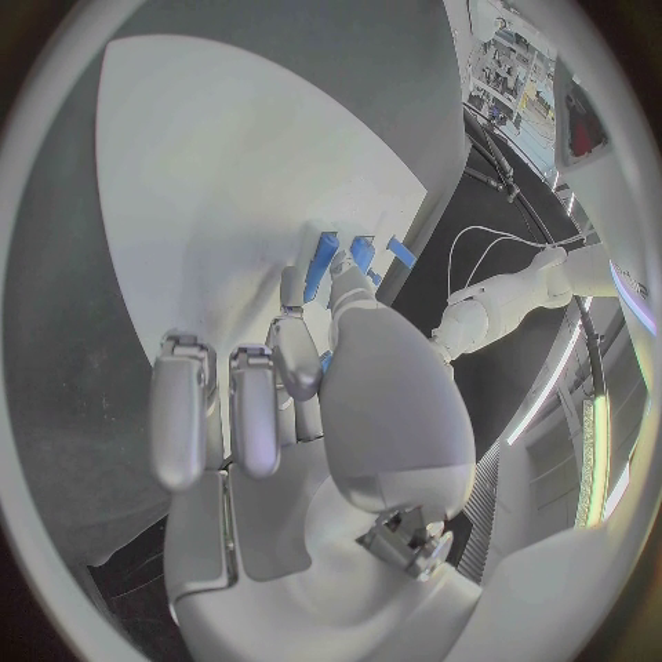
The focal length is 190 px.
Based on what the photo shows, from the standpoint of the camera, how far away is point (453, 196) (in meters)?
0.526

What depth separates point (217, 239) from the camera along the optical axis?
7.8 cm

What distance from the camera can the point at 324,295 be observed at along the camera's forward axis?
0.176 metres

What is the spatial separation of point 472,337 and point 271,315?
380 millimetres

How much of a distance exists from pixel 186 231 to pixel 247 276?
0.047 meters

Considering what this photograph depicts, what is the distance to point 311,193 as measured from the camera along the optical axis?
0.106 meters

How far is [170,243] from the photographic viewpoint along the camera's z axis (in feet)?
0.198

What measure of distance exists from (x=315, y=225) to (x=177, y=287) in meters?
0.094

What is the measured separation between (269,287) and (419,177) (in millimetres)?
249

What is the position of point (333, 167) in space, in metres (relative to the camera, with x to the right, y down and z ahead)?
(0.006, -0.085, 0.105)

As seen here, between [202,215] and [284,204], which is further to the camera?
[284,204]

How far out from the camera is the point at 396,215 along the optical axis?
0.743 ft

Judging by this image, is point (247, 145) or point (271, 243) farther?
point (271, 243)

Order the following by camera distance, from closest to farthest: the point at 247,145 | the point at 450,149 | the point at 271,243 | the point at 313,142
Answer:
the point at 247,145 < the point at 313,142 < the point at 271,243 < the point at 450,149

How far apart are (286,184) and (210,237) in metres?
0.046

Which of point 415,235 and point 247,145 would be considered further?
point 415,235

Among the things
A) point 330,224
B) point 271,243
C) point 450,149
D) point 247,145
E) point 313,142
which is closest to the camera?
point 247,145

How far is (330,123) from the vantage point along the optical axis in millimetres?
82

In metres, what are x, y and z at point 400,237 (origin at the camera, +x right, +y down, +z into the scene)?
(0.131, -0.127, 0.291)

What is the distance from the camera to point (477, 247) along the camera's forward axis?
537mm

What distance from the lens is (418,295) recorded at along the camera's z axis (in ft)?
2.433

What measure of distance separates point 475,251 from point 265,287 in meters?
0.773

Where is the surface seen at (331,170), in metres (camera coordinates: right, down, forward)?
(0.005, -0.084, 0.106)
